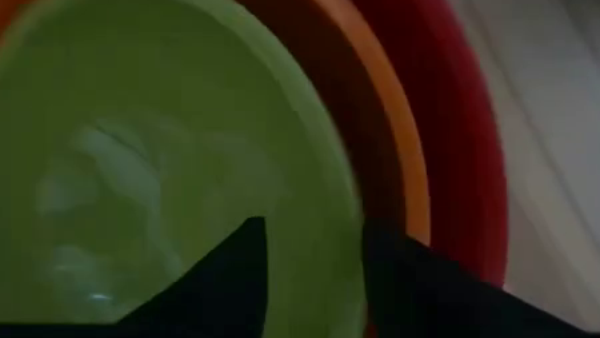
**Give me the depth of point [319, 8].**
Maybe 13.5 cm.

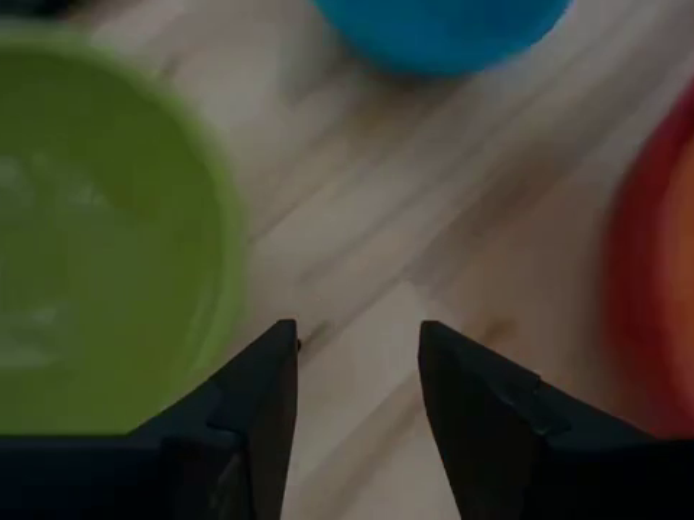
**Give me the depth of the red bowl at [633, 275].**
Maybe 18.9 cm.

